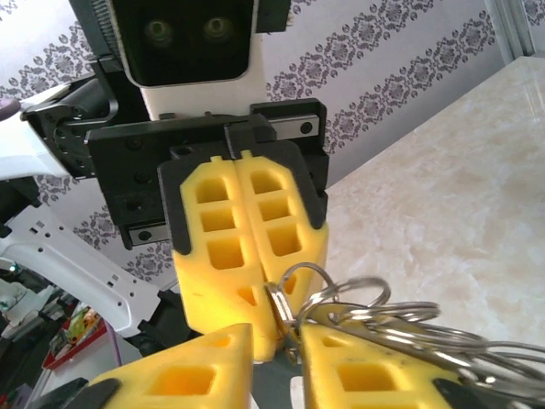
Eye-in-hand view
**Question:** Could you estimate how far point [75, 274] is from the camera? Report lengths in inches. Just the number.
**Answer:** 16.8

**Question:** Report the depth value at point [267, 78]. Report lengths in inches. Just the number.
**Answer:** 27.1

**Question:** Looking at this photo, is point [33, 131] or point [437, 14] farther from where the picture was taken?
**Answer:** point [437, 14]

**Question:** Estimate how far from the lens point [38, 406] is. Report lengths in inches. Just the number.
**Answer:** 27.6

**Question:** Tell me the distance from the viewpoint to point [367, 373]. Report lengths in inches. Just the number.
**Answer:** 2.8

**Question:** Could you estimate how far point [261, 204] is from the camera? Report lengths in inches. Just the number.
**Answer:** 4.8

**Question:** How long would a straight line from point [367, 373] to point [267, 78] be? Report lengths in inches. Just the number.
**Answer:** 26.6

